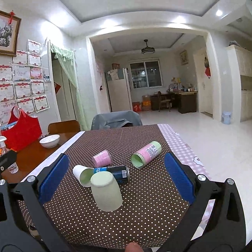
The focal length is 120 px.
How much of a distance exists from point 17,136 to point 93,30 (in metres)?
2.615

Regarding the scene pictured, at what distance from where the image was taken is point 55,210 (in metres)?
0.246

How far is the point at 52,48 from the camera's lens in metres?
1.353

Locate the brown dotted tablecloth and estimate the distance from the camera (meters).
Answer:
(145, 209), 0.262 meters

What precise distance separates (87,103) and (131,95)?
3013 millimetres

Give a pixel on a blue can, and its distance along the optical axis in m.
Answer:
(116,172), 0.357 m

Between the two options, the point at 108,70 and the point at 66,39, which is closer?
the point at 66,39

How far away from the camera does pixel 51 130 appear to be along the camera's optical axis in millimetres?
1166

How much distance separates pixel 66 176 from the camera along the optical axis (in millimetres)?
425

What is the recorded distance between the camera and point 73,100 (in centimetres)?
241.9

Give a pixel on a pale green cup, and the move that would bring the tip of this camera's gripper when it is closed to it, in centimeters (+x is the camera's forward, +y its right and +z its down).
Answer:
(106, 191), offset (12.1, -3.3, 12.7)

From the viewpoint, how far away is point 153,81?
4.971 meters

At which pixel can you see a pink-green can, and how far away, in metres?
[146,154], 0.440 metres

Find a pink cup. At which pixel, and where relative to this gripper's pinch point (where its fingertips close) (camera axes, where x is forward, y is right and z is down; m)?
(102, 158), offset (0.335, -0.084, 0.103)

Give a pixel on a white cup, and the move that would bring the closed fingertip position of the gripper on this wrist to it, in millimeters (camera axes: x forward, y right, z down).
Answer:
[82, 174], offset (224, -132, 134)

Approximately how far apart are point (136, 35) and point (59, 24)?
2.307 metres

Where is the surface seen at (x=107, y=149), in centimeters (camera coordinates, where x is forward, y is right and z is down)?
(64.5, -10.0, 12.6)

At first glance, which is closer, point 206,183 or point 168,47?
point 206,183

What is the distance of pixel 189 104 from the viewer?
366.1cm

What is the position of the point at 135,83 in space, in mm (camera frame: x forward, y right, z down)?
(5068, 434, -1848)

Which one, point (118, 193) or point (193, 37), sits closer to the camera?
point (118, 193)

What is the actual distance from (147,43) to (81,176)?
457.9cm

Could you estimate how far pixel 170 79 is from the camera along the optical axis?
4831 mm
